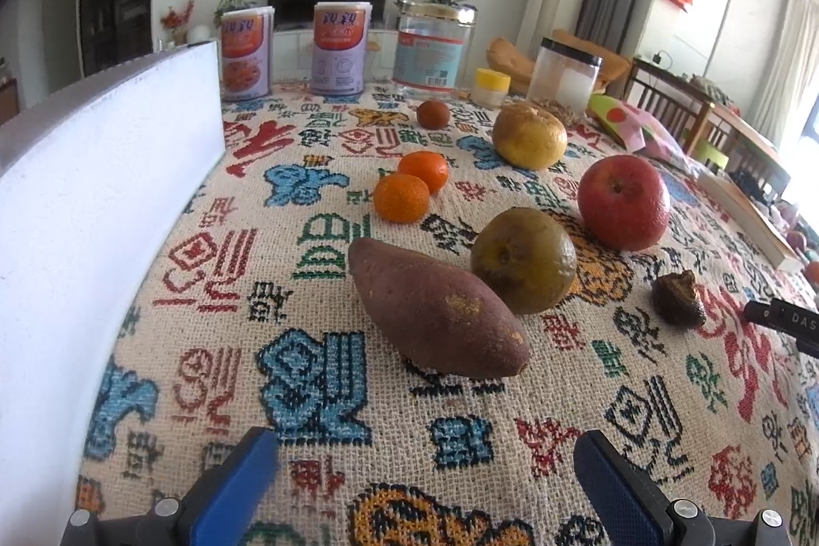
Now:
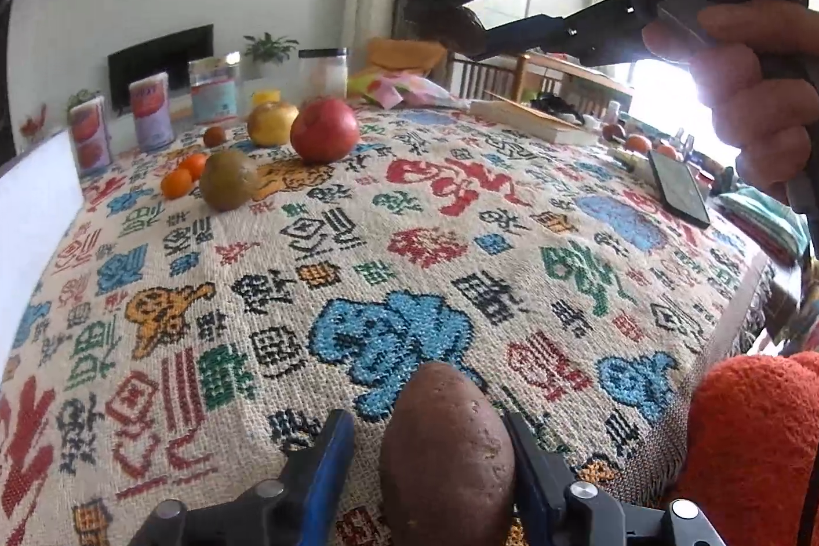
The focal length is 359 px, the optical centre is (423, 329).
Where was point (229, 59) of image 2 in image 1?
[460, 16]
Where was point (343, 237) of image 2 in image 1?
[673, 453]
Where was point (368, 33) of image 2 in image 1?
[552, 22]
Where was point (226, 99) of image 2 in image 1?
[447, 65]
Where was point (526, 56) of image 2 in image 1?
[711, 104]
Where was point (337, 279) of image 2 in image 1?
hidden
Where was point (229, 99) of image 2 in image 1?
[451, 66]
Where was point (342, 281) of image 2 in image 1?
out of view
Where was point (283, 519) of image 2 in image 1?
on the gripper
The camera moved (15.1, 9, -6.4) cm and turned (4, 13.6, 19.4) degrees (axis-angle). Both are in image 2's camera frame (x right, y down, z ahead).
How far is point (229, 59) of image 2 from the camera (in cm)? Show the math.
Same point in image 1: (460, 16)
Lens distortion: too large to triangulate
Depth ≈ 36.5 cm
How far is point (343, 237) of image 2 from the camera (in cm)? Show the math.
Same point in image 1: (673, 453)
Lens distortion: too large to triangulate
Depth ≈ 21.9 cm
